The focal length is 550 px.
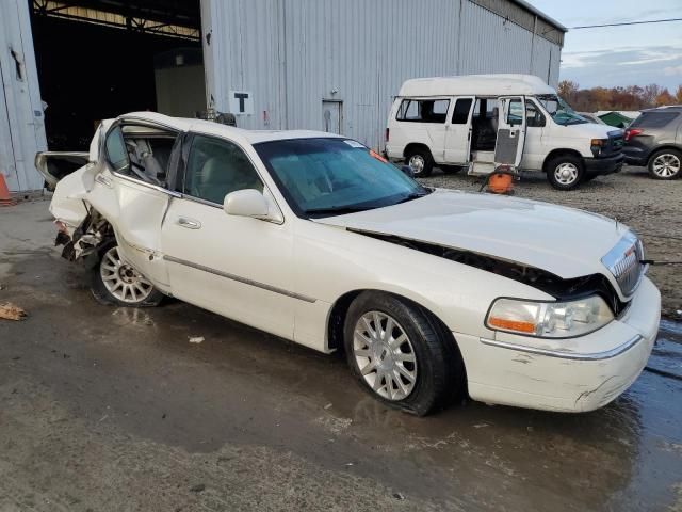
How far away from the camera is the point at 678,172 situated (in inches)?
520

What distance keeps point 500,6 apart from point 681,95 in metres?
58.8

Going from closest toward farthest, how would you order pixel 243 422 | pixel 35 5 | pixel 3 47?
pixel 243 422 < pixel 3 47 < pixel 35 5

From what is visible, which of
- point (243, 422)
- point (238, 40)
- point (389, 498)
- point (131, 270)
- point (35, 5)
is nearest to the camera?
point (389, 498)

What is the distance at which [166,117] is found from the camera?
4488mm

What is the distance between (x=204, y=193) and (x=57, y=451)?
6.20 feet

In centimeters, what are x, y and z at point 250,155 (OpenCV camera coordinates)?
(-61, -68, 371)

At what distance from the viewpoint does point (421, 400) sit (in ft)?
9.79

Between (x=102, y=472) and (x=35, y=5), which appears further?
(x=35, y=5)

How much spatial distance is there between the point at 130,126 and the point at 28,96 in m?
7.22

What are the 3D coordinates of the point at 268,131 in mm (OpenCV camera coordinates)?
(-564, -960, 4227)

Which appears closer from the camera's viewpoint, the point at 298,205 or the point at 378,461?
the point at 378,461

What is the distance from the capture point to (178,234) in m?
3.91

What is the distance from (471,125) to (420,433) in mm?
11002

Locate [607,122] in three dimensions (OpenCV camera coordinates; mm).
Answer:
(13230, -6628, 27094)

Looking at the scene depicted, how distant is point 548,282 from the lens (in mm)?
2785

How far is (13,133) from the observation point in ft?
33.5

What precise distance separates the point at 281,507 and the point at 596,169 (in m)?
11.2

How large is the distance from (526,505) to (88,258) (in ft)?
13.1

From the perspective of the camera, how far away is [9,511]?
234cm

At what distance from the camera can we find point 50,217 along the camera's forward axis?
870cm

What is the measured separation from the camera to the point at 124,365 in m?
3.71

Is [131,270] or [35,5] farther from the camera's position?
[35,5]
